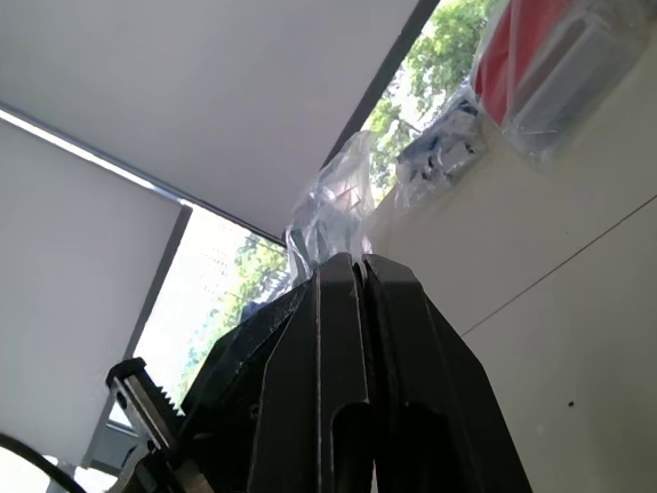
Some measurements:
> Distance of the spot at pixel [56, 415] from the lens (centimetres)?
Maybe 111.7 cm.
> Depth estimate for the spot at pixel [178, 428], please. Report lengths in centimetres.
Its depth is about 14.1 cm.
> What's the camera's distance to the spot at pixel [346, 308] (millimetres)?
The camera is 71 mm from the spot at pixel [346, 308].
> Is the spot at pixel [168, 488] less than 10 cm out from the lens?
no
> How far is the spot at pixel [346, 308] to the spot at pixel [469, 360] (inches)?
Roughly 0.8 in.
